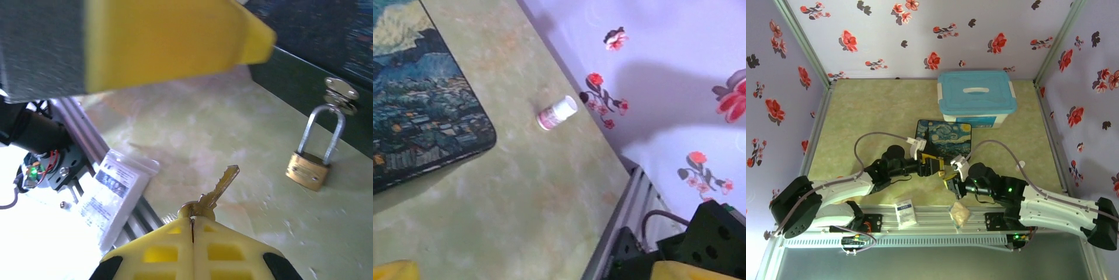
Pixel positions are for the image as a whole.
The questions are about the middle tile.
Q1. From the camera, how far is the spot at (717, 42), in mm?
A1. 596

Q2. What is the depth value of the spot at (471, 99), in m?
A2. 0.231

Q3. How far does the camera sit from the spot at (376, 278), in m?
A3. 0.074

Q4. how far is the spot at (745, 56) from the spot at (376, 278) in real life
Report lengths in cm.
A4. 64.6

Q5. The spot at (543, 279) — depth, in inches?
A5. 12.8

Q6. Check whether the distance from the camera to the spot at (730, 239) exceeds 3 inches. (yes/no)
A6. Yes

